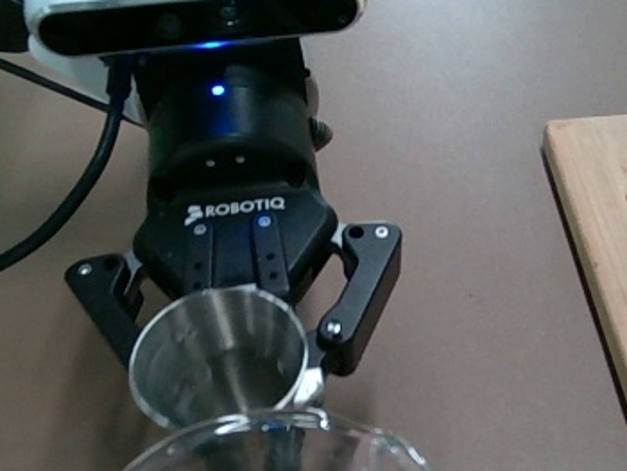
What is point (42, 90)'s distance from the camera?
586 mm

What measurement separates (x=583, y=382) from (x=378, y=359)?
0.101 metres

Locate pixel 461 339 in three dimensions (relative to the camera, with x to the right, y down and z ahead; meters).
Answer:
(0.076, 0.054, 0.351)

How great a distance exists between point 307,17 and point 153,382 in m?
0.119

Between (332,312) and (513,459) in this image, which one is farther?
(513,459)

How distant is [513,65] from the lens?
524 millimetres

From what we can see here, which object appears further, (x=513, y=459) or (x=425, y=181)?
(x=425, y=181)

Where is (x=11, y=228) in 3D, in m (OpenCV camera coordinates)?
(-0.196, -0.004, 0.465)

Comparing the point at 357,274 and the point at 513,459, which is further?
the point at 513,459

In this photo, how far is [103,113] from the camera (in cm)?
54.7

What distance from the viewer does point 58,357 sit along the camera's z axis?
381 mm

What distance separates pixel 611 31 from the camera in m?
0.539

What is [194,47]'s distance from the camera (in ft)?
0.723

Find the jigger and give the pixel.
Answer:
(217,362)

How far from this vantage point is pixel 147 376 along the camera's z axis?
0.671ft

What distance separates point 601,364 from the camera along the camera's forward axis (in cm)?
32.8

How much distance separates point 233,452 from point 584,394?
0.766ft
